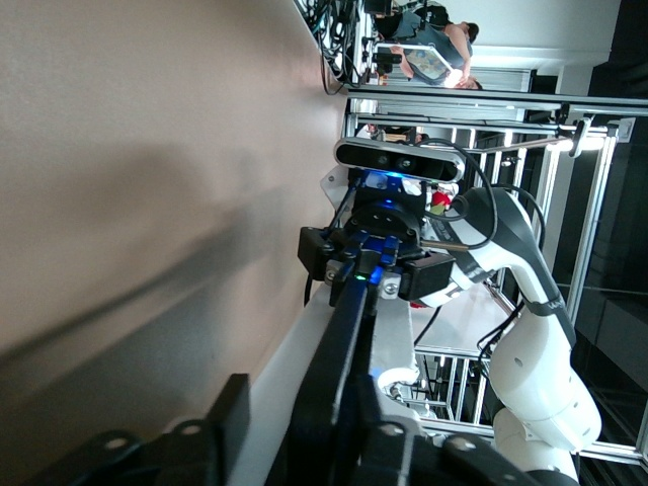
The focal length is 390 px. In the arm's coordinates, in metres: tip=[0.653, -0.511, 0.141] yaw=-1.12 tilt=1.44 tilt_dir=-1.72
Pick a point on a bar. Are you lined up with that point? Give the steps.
Bar: pixel (339, 344)
Going straight down, the gripper lands at: (7, 357)
Offset right in the image ≈ 0.021 m
Offset up in the image ≈ 0.010 m
Image right, in the arm's axes = (cos(yaw), sin(yaw)) = (cos(-1.12), sin(-1.12)) = (0.436, -0.900)
Image up, in the arm's axes = (-sin(yaw), cos(yaw)) = (0.900, 0.436)
Move = offset right · image right + offset up · image up = 0.021 · (0.436, -0.900) + 0.010 · (0.900, 0.436) = (0.018, -0.015) m
New position = tip + move = (0.653, -0.511) + (0.018, -0.015) = (0.671, -0.526) m
Length of the move = √(0.018² + (-0.015)²) = 0.023 m
Lined up (within 0.02 m)? 0.023 ≥ 0.02, so no
